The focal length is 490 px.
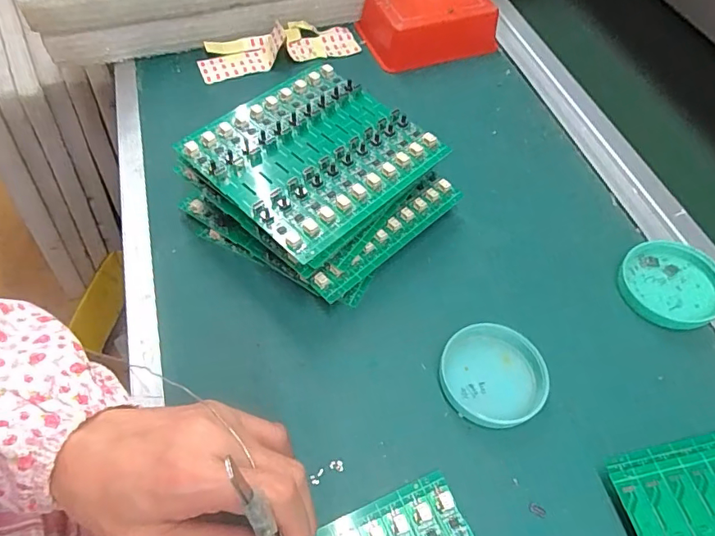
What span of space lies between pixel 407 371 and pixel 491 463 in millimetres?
72

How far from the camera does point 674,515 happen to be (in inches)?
10.64

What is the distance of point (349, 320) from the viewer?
1.103 ft

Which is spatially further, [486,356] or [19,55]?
[19,55]

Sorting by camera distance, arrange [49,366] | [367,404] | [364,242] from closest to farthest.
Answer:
[49,366] < [367,404] < [364,242]

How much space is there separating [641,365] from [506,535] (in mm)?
148

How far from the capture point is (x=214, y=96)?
0.471 metres

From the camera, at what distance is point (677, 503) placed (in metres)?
0.273

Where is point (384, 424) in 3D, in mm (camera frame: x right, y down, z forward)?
(16, 94, 298)

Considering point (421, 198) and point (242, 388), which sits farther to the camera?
point (421, 198)

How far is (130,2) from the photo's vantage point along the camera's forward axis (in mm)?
439

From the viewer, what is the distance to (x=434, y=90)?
475mm

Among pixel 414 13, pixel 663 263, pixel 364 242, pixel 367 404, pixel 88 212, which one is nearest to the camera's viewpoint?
pixel 367 404

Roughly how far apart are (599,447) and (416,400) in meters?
0.112

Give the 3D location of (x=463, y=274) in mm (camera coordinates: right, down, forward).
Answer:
(79, 5, 368)

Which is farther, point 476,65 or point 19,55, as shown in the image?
point 19,55

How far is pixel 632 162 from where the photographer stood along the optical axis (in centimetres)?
43.1

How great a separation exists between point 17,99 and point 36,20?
423mm

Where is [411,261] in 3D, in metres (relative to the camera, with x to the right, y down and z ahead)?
(0.040, -0.005, 0.369)

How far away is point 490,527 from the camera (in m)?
0.272

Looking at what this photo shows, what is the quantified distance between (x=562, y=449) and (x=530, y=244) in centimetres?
15.4

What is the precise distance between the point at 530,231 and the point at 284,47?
0.299 m

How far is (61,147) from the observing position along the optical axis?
0.864 metres
